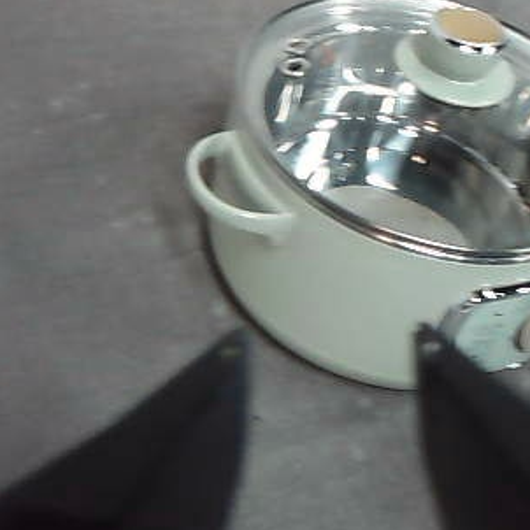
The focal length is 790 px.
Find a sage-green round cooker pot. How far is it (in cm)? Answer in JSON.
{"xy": [337, 286], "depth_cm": 41.3}
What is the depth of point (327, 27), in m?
0.519
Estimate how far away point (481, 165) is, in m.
0.568
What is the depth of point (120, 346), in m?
0.472
